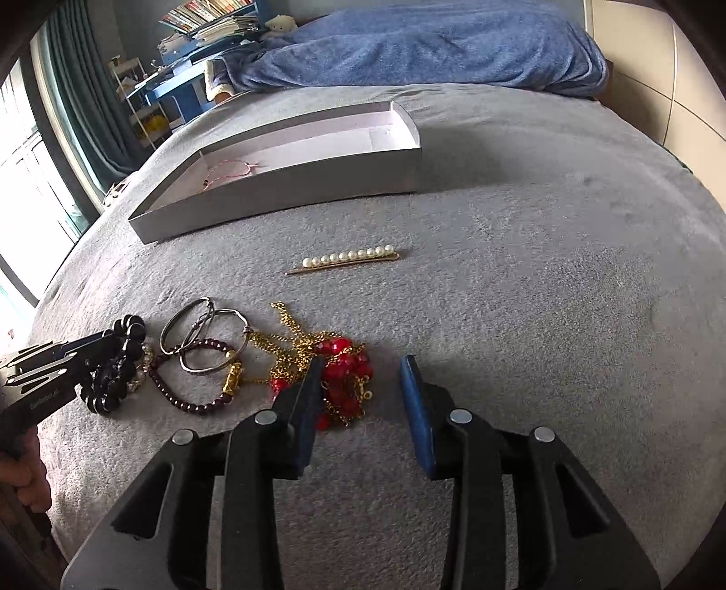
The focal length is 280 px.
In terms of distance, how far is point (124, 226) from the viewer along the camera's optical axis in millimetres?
298

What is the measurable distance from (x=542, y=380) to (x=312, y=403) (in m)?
0.100

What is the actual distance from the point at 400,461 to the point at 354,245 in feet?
0.424

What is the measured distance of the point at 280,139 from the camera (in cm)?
32.9

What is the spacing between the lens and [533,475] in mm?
51

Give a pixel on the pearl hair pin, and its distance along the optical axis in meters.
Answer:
(350, 260), 0.168 meters

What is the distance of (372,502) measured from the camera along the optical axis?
0.281 feet

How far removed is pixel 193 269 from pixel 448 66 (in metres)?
0.853

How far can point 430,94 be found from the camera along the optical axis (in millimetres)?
445

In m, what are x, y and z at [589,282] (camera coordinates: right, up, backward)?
(0.142, 0.010, -0.129)

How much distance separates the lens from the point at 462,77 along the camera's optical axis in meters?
0.583

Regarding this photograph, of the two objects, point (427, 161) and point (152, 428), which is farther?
point (427, 161)

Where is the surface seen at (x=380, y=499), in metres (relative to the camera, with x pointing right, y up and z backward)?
(0.008, -0.077, -0.086)

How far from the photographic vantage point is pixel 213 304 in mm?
163

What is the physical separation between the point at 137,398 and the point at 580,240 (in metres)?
0.318

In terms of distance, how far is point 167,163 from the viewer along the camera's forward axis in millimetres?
441

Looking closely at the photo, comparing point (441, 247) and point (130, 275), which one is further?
point (130, 275)

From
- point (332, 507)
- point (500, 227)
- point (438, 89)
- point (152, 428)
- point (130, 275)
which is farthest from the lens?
point (438, 89)
